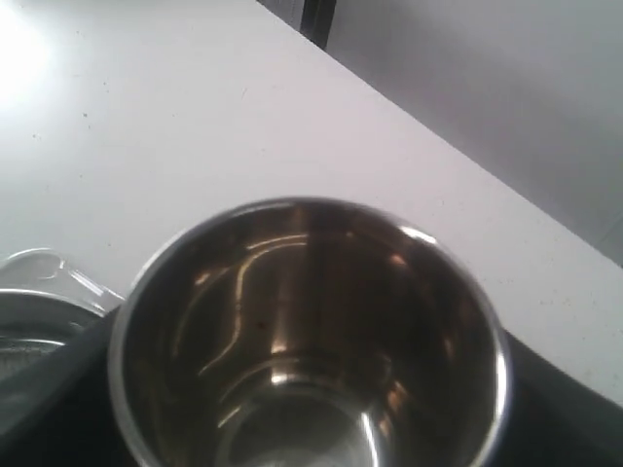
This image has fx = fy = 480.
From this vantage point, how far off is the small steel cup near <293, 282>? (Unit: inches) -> About 4.8 in from the camera.
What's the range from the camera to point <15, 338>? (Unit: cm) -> Estimated at 27.9 cm.
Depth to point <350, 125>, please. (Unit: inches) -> 19.7 in.
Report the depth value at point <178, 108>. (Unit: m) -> 0.468 m.
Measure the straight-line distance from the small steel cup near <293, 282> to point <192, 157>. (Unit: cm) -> Roughly 32.7 cm in a straight line.
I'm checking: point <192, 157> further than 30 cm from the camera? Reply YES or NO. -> YES
